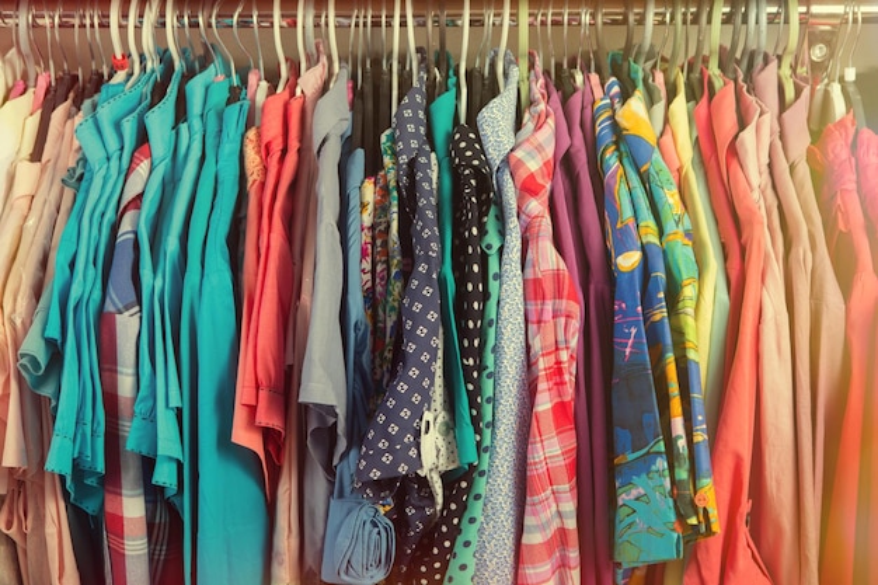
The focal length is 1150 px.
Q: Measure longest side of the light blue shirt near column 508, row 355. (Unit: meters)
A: 0.65
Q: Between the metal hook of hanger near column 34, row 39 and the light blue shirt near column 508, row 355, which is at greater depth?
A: metal hook of hanger
